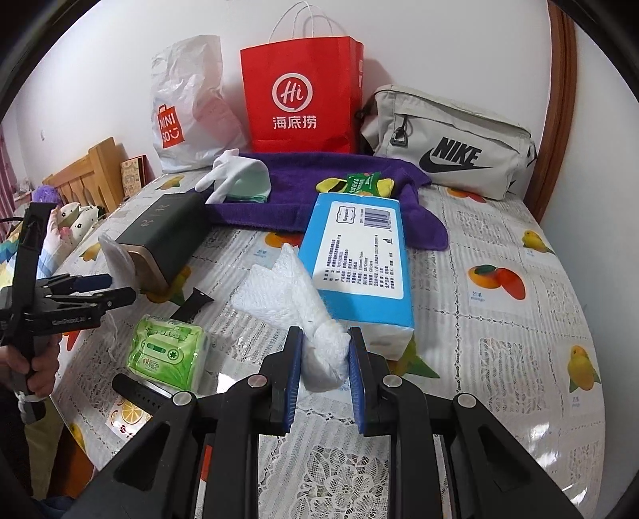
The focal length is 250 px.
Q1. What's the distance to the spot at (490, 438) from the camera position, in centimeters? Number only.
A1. 4.5

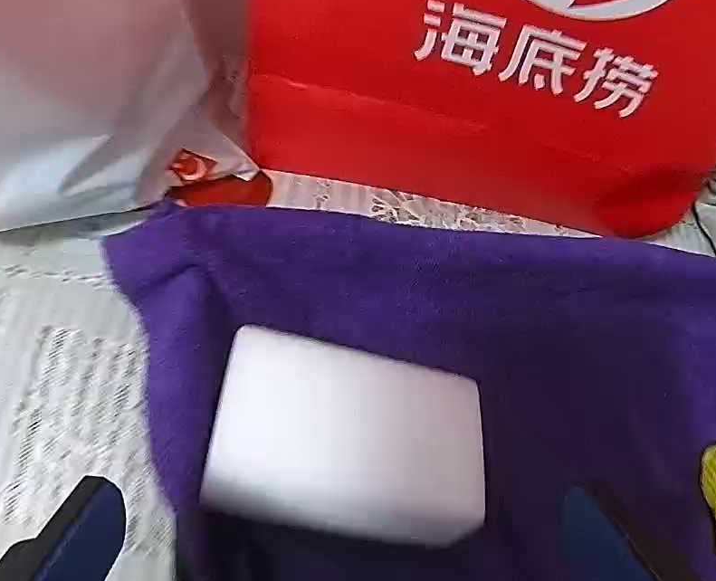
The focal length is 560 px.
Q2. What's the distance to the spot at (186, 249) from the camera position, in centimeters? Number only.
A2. 17.8

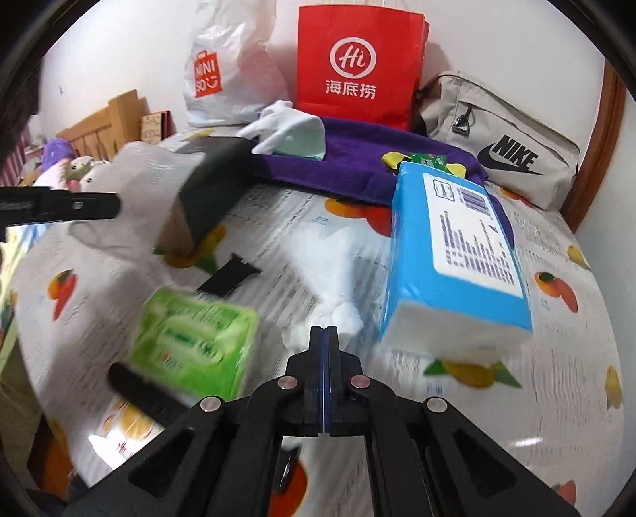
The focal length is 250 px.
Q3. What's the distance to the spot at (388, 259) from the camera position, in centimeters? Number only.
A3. 20.0

